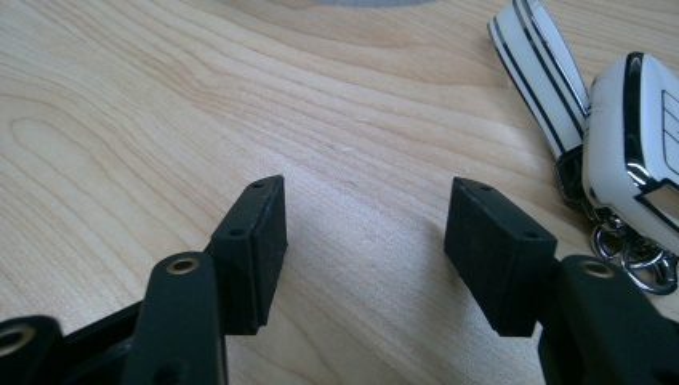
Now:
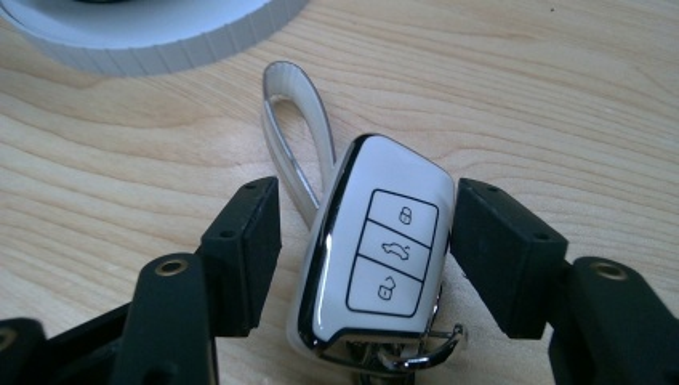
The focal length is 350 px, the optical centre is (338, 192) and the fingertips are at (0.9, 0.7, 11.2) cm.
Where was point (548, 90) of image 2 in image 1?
out of view
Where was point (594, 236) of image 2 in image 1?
out of view
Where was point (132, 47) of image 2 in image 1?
out of view
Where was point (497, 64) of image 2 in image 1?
out of view
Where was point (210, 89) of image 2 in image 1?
[416, 23]
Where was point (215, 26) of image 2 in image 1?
out of view
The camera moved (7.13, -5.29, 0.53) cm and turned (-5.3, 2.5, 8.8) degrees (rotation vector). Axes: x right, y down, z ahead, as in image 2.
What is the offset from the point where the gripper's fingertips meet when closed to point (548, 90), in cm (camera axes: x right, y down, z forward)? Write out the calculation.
Same point in image 1: out of view, so can't triangulate
Depth: about 14.6 cm
Right of the camera = (x - centre x) * depth / focal length = (548 - 338) * 14.6 / 350 = 8.8 cm
Down from the camera = (y - centre y) * depth / focal length = (90 - 192) * 14.6 / 350 = -4.3 cm
From the fingertips = (right, down, depth) - fingertips = (8.8, -4.3, 14.6) - (0.9, 0.7, 11.2) = (7.9, -5.0, 3.4) cm
Between the fingers? no
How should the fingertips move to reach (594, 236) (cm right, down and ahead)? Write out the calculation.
Same point in image 1: out of view, so can't triangulate
Depth: about 12.0 cm
Right of the camera = (x - centre x) * depth / focal length = (594 - 338) * 12.0 / 350 = 8.8 cm
Down from the camera = (y - centre y) * depth / focal length = (236 - 192) * 12.0 / 350 = 1.5 cm
From the fingertips = (right, down, depth) - fingertips = (8.8, 1.5, 12.0) - (0.9, 0.7, 11.2) = (7.9, 0.8, 0.8) cm
Between the fingers? no
